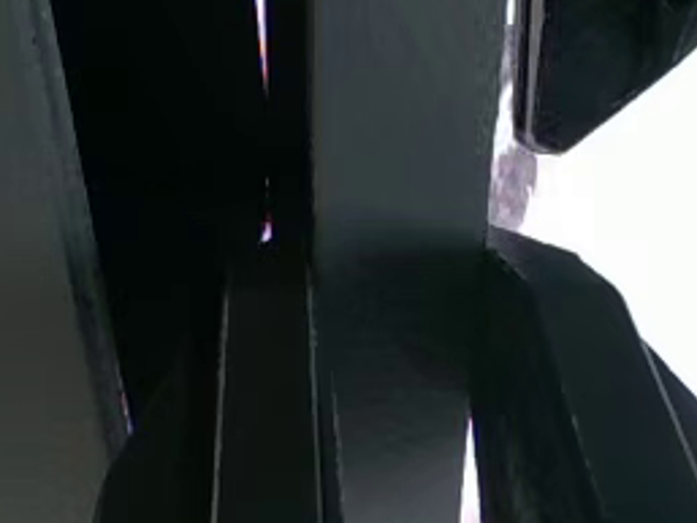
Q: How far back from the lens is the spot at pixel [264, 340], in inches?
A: 3.0in.
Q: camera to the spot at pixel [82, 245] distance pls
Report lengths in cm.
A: 8.7cm.
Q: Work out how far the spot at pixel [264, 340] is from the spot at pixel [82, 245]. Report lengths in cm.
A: 2.0cm.
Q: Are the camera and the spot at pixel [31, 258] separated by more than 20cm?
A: No.
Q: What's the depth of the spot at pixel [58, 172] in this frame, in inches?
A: 3.3in.
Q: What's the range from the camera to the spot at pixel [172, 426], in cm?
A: 7.0cm.
